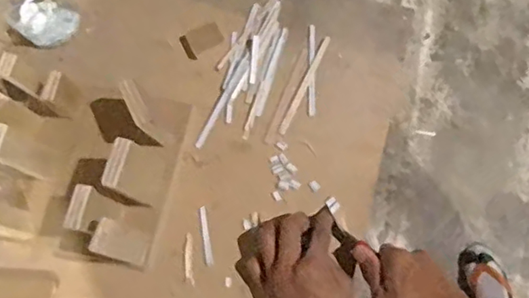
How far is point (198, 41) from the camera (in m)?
0.60
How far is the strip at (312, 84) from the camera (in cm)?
61.0
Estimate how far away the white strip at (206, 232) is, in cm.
54.9
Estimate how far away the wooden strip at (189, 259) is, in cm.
53.8
